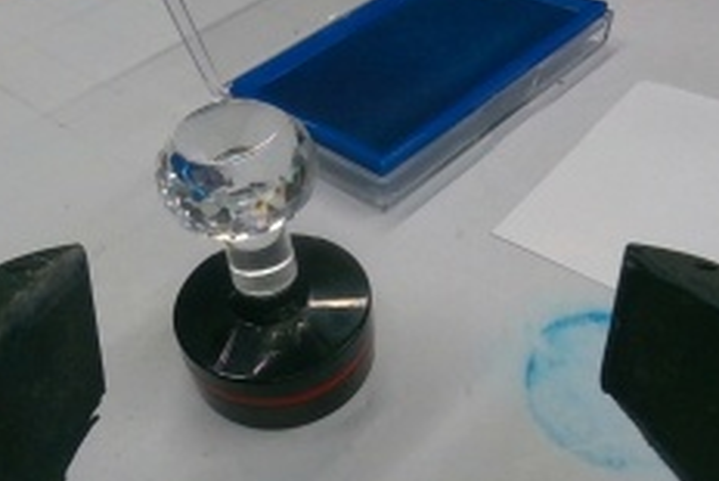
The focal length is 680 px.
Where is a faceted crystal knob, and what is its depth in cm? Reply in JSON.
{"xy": [233, 175], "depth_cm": 13.5}
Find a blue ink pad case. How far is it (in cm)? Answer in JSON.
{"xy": [404, 48], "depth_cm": 26.6}
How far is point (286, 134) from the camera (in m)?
0.138
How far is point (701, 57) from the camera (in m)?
0.265
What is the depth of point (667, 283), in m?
0.091
